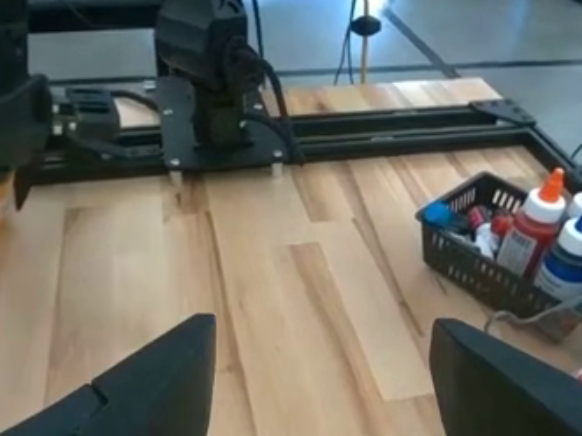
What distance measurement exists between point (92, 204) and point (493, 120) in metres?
0.48

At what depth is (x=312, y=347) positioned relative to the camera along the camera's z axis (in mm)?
435

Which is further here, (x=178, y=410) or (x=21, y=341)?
(x=21, y=341)

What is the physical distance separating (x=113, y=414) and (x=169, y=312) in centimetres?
39.8

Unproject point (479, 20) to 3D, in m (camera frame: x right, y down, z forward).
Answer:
(1.212, -1.273, 3.733)

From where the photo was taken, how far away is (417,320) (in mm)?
463

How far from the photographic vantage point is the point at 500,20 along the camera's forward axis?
147.68 inches

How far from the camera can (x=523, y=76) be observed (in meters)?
3.08

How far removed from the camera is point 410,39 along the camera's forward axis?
340.3cm

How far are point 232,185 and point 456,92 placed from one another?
371mm

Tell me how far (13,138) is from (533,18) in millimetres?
4080

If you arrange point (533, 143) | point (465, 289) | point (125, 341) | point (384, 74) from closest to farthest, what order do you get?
1. point (125, 341)
2. point (465, 289)
3. point (533, 143)
4. point (384, 74)

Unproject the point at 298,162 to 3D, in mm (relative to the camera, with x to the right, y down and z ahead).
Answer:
(7, -60, 630)

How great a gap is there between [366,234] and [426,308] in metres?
0.10

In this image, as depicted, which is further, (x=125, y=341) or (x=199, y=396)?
(x=125, y=341)

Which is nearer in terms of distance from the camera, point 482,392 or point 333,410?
point 482,392

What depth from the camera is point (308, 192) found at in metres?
0.59

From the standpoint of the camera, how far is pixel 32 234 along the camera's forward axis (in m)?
0.52

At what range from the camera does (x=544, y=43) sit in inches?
136.21

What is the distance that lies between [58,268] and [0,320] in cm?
6.7

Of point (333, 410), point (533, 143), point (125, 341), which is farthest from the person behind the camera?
point (533, 143)

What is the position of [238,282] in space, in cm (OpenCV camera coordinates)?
(-4.5, 5.5, 48.5)

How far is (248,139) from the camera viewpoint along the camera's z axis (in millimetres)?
618
